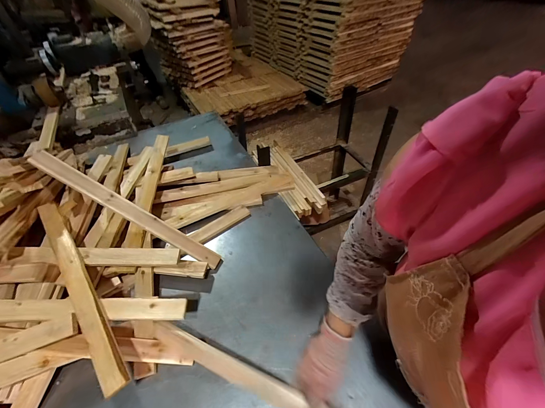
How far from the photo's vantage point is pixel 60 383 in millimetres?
493

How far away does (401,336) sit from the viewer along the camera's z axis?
0.262m

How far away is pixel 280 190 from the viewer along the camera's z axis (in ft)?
2.757

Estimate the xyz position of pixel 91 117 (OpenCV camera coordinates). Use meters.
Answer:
(-0.774, -0.371, 1.030)

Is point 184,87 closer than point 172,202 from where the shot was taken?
No

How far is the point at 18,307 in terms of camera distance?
0.476 metres

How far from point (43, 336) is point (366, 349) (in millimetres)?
635

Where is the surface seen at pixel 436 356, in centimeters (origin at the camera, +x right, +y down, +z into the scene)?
(14.6, 13.7, 21.6)

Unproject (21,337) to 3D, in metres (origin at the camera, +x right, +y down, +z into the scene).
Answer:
(-0.464, 0.247, 0.445)

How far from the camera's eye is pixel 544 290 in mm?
146

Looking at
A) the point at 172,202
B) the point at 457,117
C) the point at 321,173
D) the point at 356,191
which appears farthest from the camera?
the point at 321,173

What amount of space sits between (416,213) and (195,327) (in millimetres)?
536

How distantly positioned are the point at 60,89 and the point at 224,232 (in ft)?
3.096

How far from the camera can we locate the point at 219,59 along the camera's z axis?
2.462 meters

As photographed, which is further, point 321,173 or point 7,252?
point 321,173

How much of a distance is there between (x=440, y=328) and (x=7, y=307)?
0.726 metres

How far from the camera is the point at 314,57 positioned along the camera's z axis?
2414 millimetres

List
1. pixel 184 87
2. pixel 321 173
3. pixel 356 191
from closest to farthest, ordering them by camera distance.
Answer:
pixel 356 191 < pixel 321 173 < pixel 184 87

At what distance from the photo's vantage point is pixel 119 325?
540mm

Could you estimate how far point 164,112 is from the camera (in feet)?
8.360

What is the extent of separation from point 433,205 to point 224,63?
9.100 feet

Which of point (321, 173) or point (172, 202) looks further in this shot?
point (321, 173)

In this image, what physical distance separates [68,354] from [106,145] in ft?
2.777
